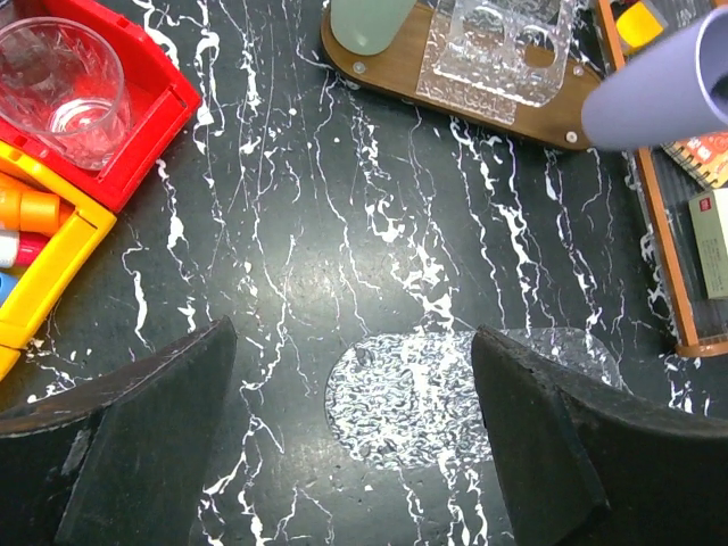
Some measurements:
[request] Which sideways direction, as seen in the image, moves the gripper toward the yellow bin at column 43, row 281?
[reply] Left.
[request] Which direction, right or left, would a robot push the wooden tray at column 390, row 73 to get it to the yellow bin at column 43, row 281?
[reply] Left.
[request] Toward the yellow bin at column 43, row 281 in the image: is the wooden tray at column 390, row 73 moved up or down?
[reply] Down.
